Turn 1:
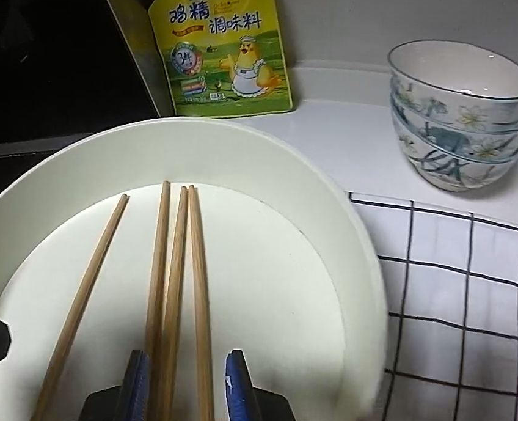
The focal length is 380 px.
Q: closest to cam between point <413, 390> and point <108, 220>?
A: point <413, 390>
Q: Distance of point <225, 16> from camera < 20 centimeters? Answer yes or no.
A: No
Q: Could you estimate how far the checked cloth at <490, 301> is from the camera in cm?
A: 22.4
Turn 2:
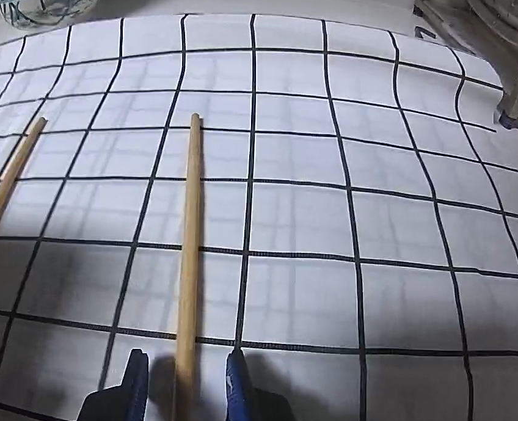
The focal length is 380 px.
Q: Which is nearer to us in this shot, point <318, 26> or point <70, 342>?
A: point <70, 342>
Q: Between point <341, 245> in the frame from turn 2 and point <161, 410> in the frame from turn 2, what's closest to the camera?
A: point <161, 410> in the frame from turn 2
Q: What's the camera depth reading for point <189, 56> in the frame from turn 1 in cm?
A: 35.5
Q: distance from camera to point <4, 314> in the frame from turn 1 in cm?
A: 23.7
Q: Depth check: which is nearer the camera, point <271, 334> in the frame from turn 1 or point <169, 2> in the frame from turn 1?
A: point <271, 334> in the frame from turn 1
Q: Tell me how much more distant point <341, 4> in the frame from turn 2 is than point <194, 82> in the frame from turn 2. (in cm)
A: 12.8
